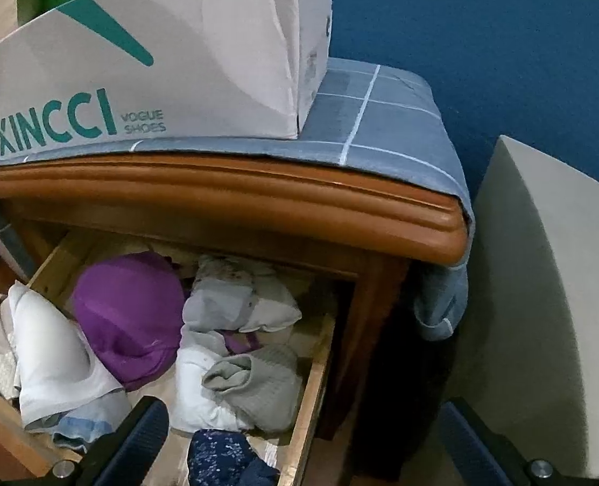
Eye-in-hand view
**I'm wondering how far pixel x=100, y=182 is from pixel x=70, y=359. [millimeters] Reply in plain English.**
Pixel x=70, y=359 and pixel x=100, y=182 are 174mm apart.

**i need the depth for pixel x=70, y=359
[millimeters] Reply in plain English.**
Looking through the camera, pixel x=70, y=359 is about 238mm away.

**ok so pixel x=453, y=261 and pixel x=388, y=302, which one is further away from the camera in this shot
Reply in plain English.**
Of pixel x=453, y=261 and pixel x=388, y=302, the one with the larger depth is pixel x=388, y=302.

**Could you check which is nearer to the camera, pixel x=366, y=85 or pixel x=237, y=356? Reply in plain English.**
For pixel x=366, y=85 versus pixel x=237, y=356, closer to the camera is pixel x=237, y=356.

**How distant is pixel x=453, y=261 from pixel x=388, y=302? [millimeters] Reply in plain English.**
The distance of pixel x=388, y=302 from pixel x=453, y=261 is about 84mm.

**What distance separates pixel x=100, y=182 from the camera? [millimeters] Reply in plain English.**
Pixel x=100, y=182 sits 185mm from the camera.

